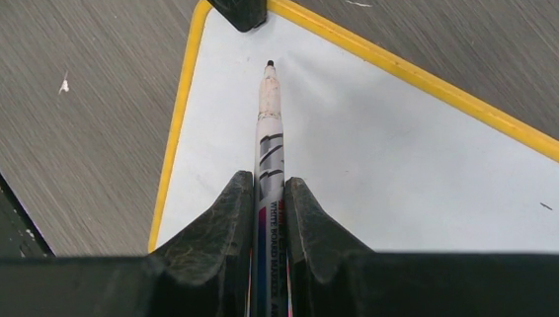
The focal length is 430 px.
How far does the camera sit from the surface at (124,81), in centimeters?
It's 40.5 centimeters away.
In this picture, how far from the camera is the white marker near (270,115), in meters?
I'd estimate 0.151 meters.
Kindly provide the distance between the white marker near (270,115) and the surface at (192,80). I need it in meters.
Around 0.078 meters.
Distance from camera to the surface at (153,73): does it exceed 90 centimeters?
No.
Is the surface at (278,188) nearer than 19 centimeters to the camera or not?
Yes.
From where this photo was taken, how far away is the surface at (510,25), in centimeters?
Around 39.2 centimeters.
